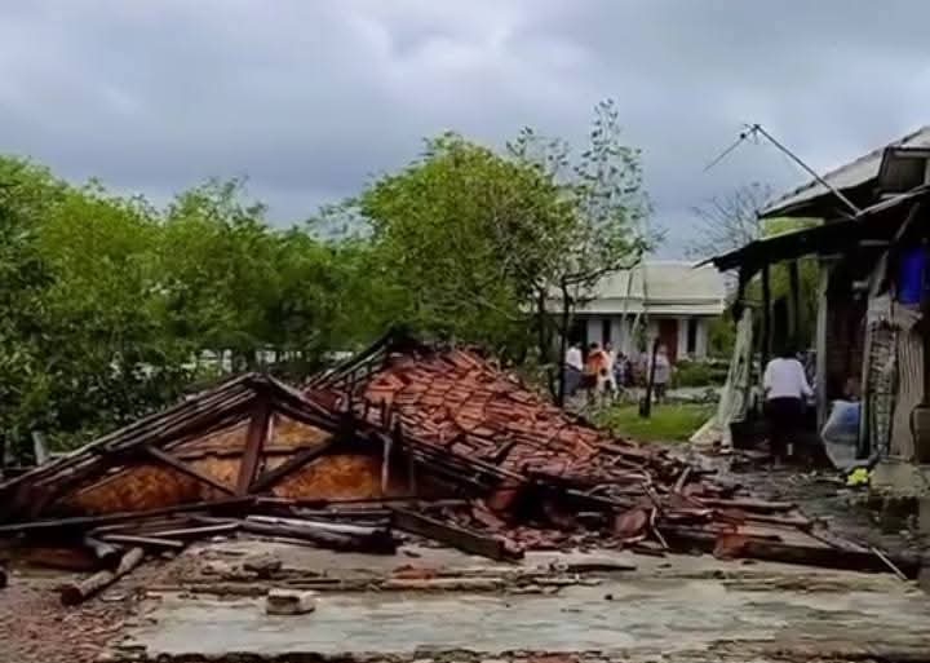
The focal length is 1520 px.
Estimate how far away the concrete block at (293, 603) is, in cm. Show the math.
Edge pixels: (264, 601), (316, 603)
Real size ≈ 30.5 cm
Size in the image = √((316 - 264)² + (603 - 601)²) = 52 px
Distance = focal length × real size / size in the image = 1520 × 30.5 / 52 = 891.5 cm
